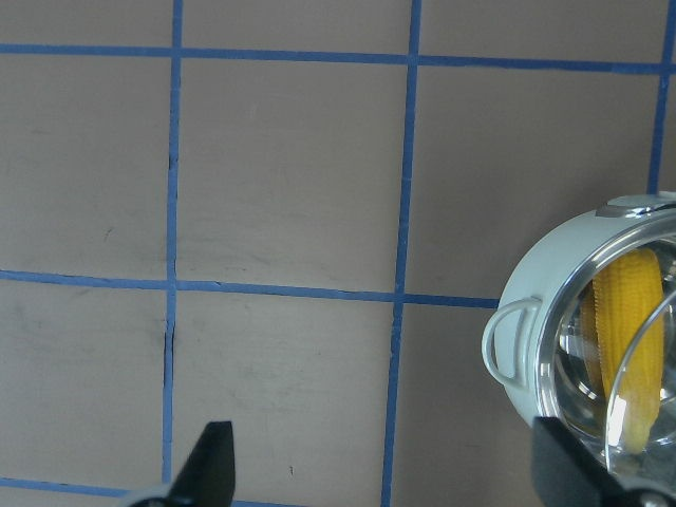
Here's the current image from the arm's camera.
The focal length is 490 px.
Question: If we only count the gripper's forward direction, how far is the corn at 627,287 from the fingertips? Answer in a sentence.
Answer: It's 24 centimetres.

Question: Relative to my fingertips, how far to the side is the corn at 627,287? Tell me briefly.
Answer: Probably 22 centimetres to the right.

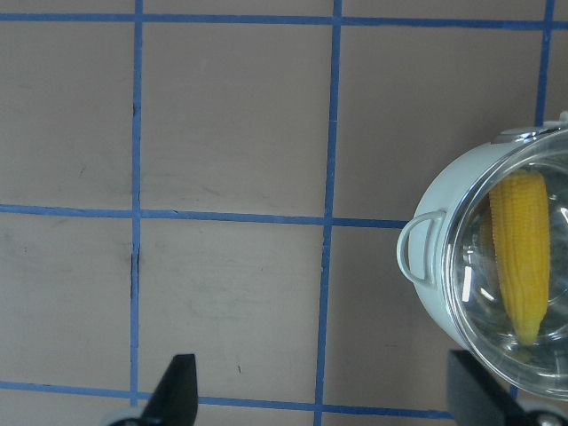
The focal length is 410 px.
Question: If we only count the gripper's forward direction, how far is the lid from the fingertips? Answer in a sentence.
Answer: It's 25 centimetres.

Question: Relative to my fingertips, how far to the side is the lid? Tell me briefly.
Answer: Probably 21 centimetres to the right.

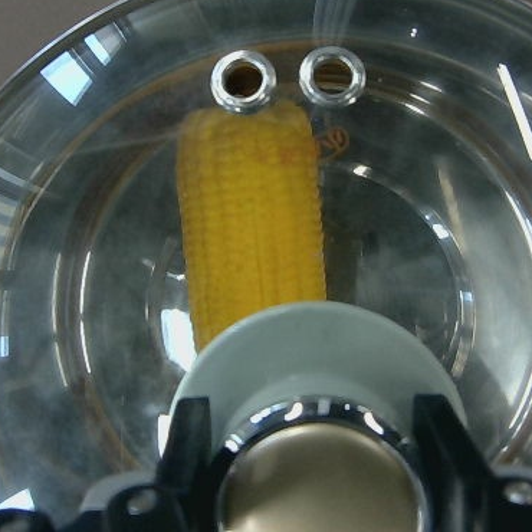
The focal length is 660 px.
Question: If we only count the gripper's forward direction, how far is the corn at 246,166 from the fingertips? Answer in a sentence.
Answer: It's 7 centimetres.

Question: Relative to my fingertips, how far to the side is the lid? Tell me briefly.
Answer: Probably 8 centimetres to the right.

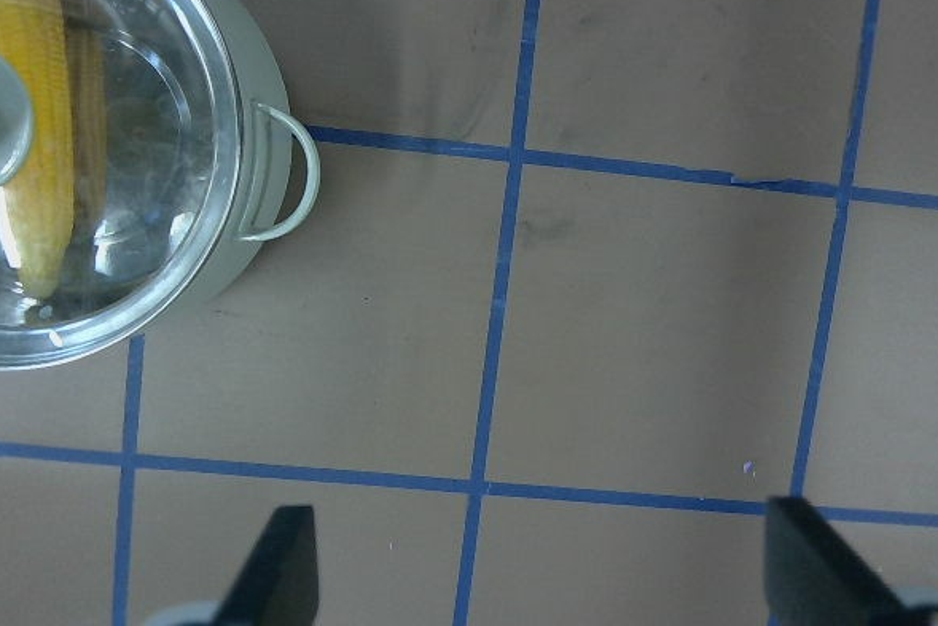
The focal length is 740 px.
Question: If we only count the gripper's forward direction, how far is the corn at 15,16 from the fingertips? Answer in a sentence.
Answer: It's 24 centimetres.

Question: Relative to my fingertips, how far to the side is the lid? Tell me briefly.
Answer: Probably 23 centimetres to the left.

